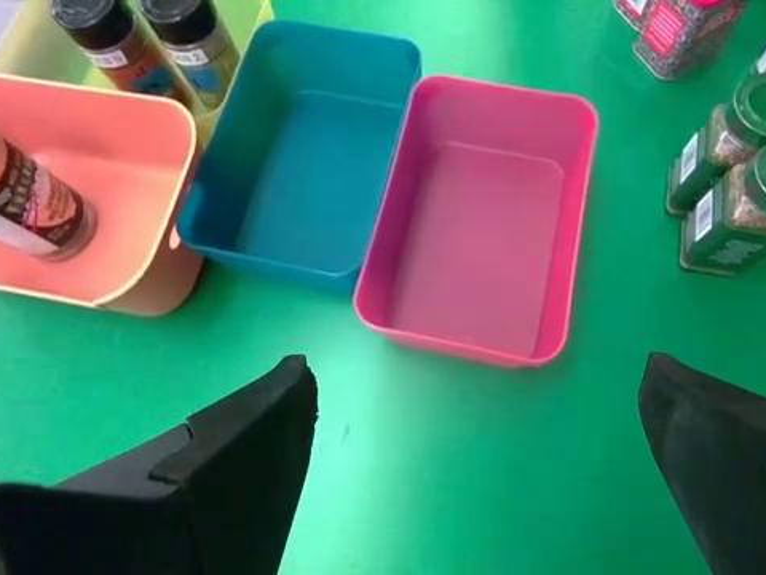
If the camera swivels sideways, in which direction, left or right, is the dark-lidded jar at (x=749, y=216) lost before it is ever centred?
left
If this photo were mirrored horizontally, on which side of the gripper would the dark-lidded jar appear, right or left?
left
